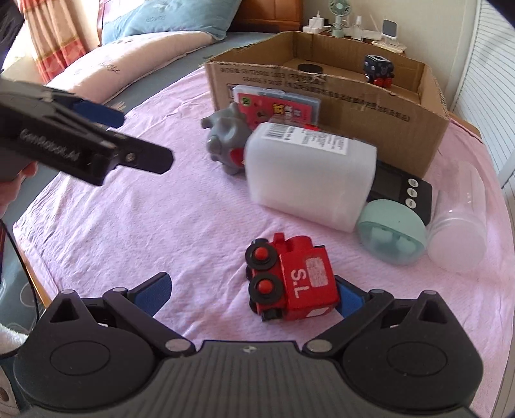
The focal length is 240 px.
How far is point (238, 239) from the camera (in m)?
0.18
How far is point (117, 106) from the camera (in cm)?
52.9
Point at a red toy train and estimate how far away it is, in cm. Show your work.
Location: (290, 276)
Edge pixels: (248, 279), (332, 271)
Apparent size = √((332 − 248)² + (279 − 271)²) = 84 px
Actual size ≈ 4.4 cm
Depth = focal length × actual size / apparent size = 240 × 4.4 / 84 = 12.6 cm
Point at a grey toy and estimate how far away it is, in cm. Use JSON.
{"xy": [229, 132], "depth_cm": 17.6}
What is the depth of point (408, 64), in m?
0.27
